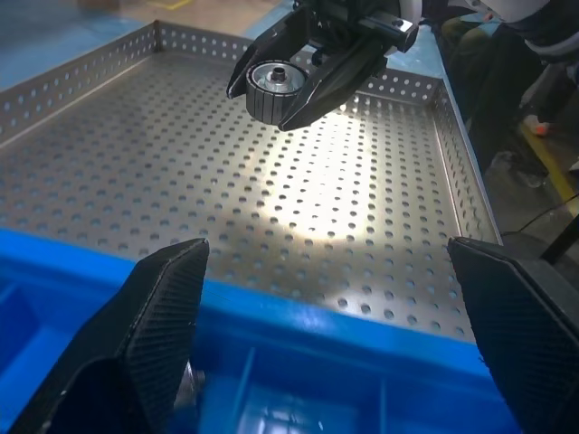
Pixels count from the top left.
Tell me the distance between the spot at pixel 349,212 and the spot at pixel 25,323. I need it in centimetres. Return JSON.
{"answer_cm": 22.8}
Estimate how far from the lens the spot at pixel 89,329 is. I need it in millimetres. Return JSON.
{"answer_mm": 63}
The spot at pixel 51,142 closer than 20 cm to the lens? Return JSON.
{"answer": false}
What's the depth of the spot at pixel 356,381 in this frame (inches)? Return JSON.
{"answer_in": 6.4}
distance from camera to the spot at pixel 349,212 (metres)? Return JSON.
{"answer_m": 0.301}
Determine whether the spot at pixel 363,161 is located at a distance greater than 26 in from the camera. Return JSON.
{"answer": false}
